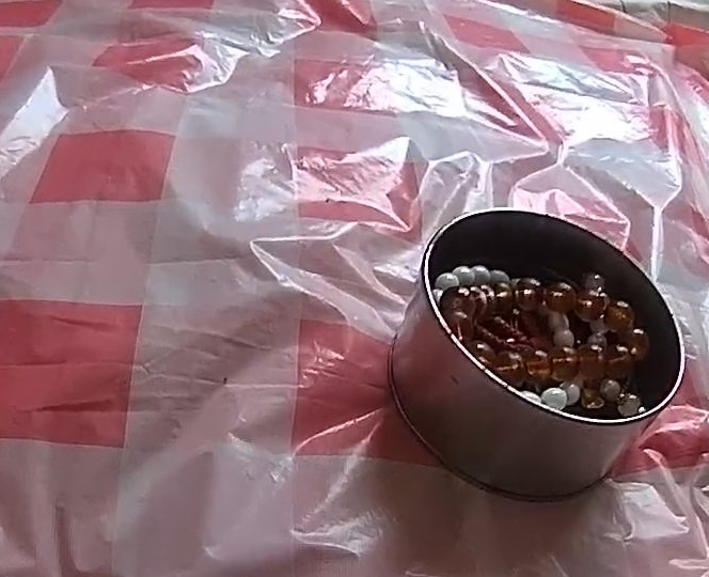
Along the camera's viewing axis, the crinkly red-and-white checked plastic sheet at (115, 354) is 20.9 centimeters out.
The z-distance from the camera to the spot at pixel (371, 544) is 18.2 centimeters.
The depth at the spot at pixel (384, 509) is 19.3 centimeters.
The camera is separated from the spot at pixel (503, 348) by 21.6 centimeters.
In this image, the depth of the spot at pixel (437, 478) is roughly 20.6 centimeters.
The spot at pixel (453, 456) has a depth from the camera of 21.1 centimeters.
